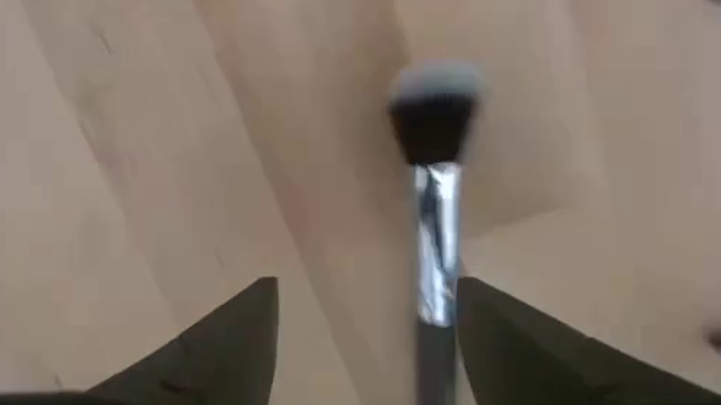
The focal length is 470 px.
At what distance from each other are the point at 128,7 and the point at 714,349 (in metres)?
0.20

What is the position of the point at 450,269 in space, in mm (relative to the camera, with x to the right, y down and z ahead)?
(27, 20, 142)

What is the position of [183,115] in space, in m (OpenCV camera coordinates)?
(-0.051, -0.025, 0.133)

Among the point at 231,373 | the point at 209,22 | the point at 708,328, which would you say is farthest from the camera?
the point at 708,328

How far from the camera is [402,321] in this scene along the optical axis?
152mm

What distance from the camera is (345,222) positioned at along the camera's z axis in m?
0.14

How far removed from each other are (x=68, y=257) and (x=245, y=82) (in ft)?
0.27

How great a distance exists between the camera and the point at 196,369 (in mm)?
61

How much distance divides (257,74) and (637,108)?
106 mm

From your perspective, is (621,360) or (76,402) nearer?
(76,402)

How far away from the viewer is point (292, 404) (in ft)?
0.52

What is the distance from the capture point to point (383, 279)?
148mm

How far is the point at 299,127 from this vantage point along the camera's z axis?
13.5 cm

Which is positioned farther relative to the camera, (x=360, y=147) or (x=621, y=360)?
(x=360, y=147)

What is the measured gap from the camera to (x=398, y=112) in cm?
13.0

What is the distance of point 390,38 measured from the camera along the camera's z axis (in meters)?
0.13

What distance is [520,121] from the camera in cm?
13.6

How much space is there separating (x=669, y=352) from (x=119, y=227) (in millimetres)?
180

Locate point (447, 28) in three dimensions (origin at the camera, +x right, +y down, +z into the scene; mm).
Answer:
(23, -46, 129)

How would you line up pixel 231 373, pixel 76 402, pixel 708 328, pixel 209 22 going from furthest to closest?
pixel 708 328, pixel 209 22, pixel 231 373, pixel 76 402

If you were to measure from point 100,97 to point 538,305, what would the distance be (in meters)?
0.15

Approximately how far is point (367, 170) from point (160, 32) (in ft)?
0.23
